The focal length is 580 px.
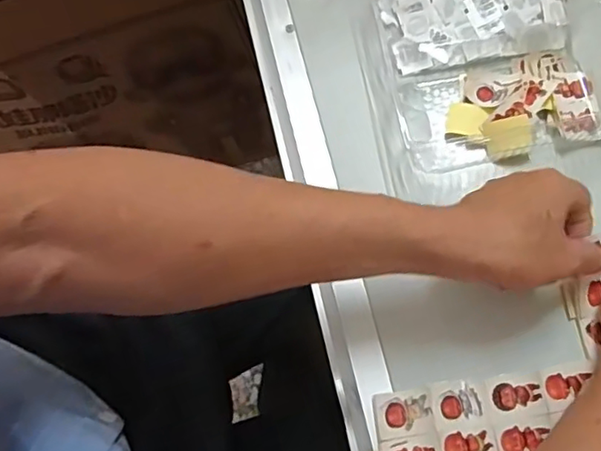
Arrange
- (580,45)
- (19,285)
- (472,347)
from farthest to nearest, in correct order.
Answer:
(580,45) > (472,347) > (19,285)

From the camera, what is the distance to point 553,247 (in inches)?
12.93

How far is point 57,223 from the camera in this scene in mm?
300

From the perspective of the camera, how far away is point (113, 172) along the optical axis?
31.0cm

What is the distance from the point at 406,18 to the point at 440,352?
0.30 metres

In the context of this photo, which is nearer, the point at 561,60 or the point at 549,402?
the point at 549,402

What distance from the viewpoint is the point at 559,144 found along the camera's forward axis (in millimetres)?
455

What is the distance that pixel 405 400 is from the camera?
403 mm

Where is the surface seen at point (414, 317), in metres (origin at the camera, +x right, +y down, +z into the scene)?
(0.090, 0.071, 0.441)

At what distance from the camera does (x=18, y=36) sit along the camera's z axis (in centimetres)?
82.2

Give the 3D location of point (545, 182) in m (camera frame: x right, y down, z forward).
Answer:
(0.158, -0.028, 0.350)

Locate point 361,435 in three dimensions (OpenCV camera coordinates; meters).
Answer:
(0.050, 0.162, 0.453)

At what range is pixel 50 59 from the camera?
2.830ft

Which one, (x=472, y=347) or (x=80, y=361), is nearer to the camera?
(x=472, y=347)

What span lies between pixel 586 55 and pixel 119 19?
0.62 m

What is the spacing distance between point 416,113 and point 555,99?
0.12 meters

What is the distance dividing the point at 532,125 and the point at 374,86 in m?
0.14

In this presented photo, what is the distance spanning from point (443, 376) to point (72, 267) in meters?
0.25

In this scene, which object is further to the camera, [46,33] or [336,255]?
[46,33]

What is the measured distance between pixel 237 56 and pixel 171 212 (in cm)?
74.8

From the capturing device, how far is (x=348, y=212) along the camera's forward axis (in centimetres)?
32.2

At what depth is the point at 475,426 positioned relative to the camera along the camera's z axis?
1.273 ft

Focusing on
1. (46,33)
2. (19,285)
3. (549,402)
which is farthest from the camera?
(46,33)
